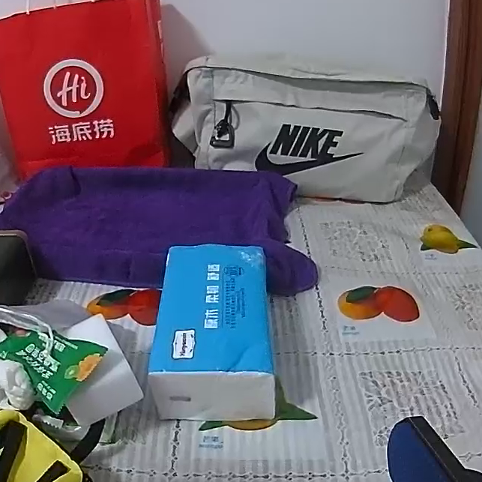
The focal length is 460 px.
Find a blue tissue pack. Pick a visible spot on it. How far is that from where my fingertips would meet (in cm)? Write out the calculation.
Where the fingertips would meet: pixel (197, 412), depth ≈ 12.9 cm
Blue tissue pack: pixel (214, 330), depth ≈ 33.2 cm
Ahead = object depth − fingertip depth = 33.2 − 12.9 = 20.3 cm
Right of the fingertips ≈ 1.4 cm
Down from the fingertips ≈ -0.4 cm
Total distance = √(ahead² + right² + down²) = √(20.3² + 1.4² + (-0.4)²) = 20.4 cm
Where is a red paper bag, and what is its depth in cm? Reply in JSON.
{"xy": [82, 91], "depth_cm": 57.8}
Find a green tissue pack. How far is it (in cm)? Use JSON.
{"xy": [49, 364], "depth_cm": 31.4}
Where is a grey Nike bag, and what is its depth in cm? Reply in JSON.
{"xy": [307, 132], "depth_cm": 56.0}
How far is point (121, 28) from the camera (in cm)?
52.9
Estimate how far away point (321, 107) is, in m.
0.56
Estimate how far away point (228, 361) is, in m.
0.31
